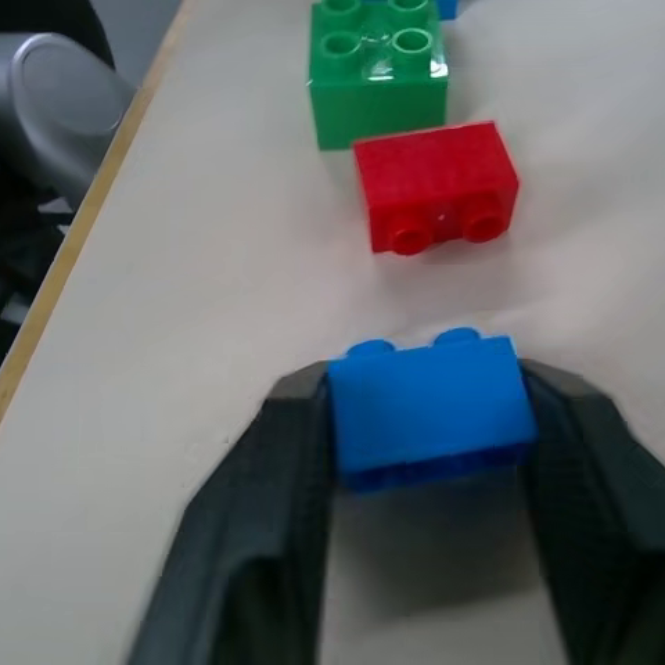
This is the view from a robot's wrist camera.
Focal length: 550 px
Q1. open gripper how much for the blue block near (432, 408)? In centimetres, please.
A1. approx. 2.1 centimetres

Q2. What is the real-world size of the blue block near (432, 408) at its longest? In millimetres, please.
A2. approx. 30 millimetres

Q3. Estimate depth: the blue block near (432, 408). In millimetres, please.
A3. approx. 84 millimetres

